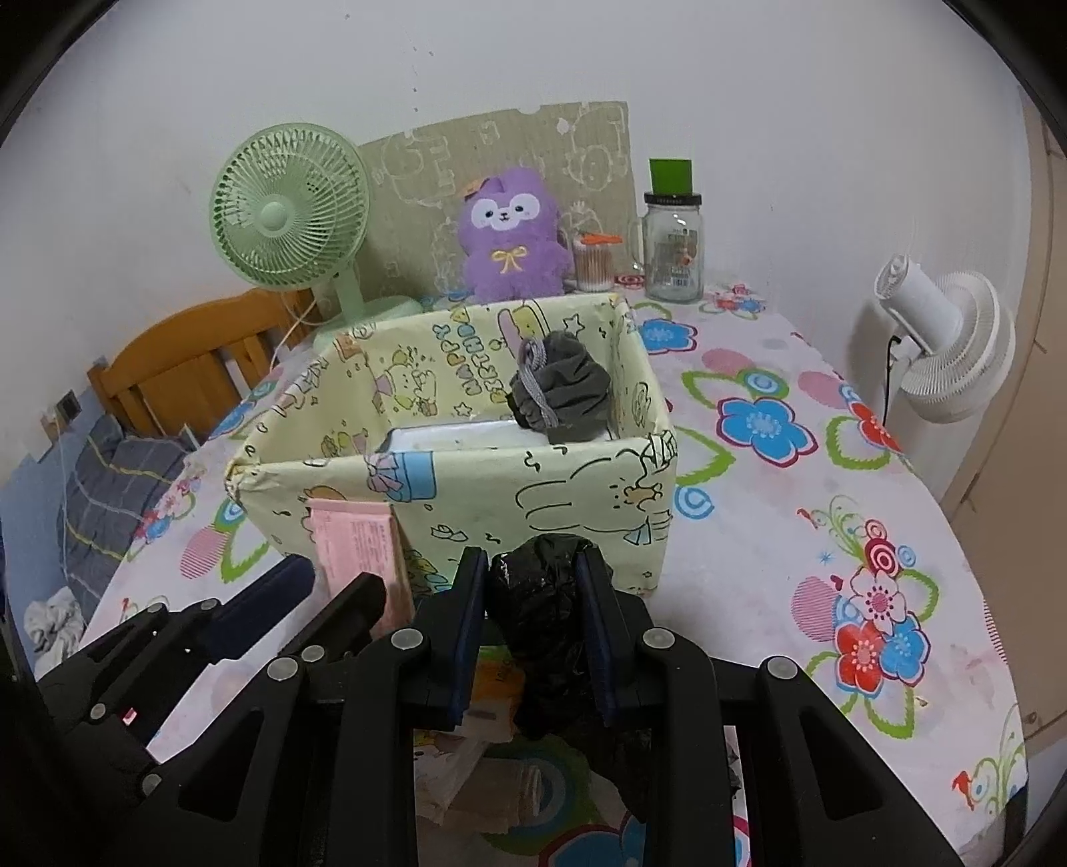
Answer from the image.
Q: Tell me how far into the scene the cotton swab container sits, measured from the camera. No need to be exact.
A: roughly 50 centimeters
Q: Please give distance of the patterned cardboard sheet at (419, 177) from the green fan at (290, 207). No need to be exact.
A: roughly 25 centimeters
